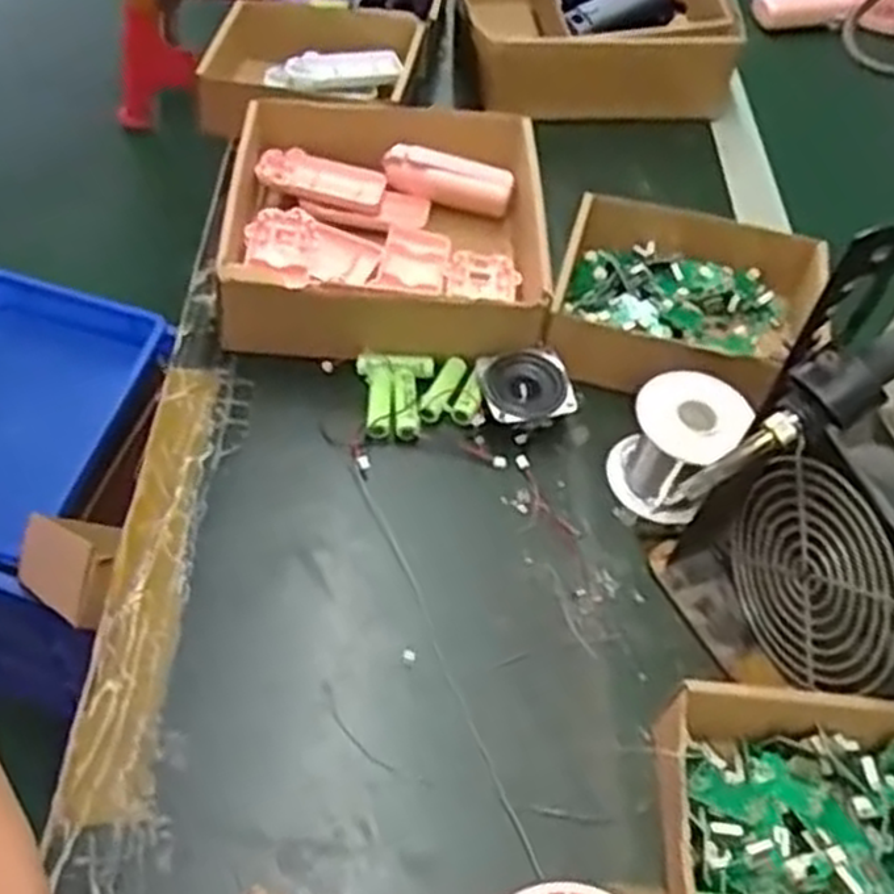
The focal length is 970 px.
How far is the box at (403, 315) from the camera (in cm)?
68.9
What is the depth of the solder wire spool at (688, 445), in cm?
56.1
